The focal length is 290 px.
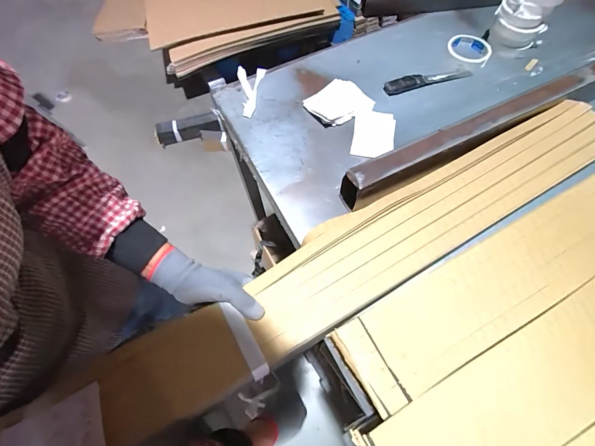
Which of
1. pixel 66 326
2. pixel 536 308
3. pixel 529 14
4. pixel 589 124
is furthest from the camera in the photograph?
pixel 529 14

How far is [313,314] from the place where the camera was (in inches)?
14.32

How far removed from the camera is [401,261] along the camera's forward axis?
0.387 m

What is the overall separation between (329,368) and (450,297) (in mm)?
682

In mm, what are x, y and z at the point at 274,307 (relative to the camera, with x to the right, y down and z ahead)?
(-30, 108, 371)

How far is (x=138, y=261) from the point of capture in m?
0.367

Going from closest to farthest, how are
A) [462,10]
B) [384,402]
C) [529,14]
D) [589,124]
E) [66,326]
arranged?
[384,402]
[66,326]
[589,124]
[529,14]
[462,10]

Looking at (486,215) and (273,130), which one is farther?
(273,130)

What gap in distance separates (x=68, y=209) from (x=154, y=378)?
210 millimetres

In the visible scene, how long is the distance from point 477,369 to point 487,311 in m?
0.068

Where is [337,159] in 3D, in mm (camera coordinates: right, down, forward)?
(76, -119, 545)

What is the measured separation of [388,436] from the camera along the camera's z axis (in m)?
0.299

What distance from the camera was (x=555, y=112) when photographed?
505 mm

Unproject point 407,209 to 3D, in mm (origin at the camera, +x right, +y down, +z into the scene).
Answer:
(161, -20, 424)

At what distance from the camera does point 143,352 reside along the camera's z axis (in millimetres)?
340

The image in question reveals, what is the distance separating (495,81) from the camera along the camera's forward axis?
641 millimetres

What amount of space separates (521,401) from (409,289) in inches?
6.14

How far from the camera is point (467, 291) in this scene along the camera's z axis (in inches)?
14.39

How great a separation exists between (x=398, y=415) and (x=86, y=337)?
0.519m

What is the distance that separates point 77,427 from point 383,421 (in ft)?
1.046

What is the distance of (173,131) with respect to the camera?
157.9 centimetres

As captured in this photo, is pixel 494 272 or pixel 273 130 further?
pixel 273 130

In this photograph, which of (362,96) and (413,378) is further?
(362,96)
